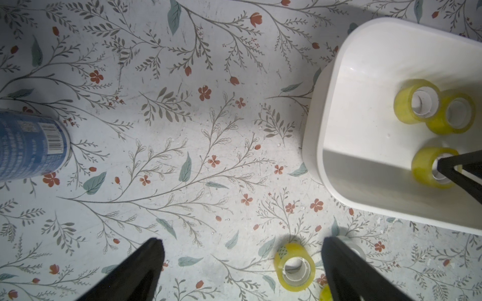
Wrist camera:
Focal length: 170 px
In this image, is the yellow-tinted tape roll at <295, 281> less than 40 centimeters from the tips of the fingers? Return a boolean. True
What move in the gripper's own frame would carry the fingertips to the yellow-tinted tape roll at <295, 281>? Right by 7.0 centimeters, down by 15.0 centimeters, forward by 5.9 centimeters
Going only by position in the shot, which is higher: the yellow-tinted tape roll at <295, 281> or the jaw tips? The jaw tips
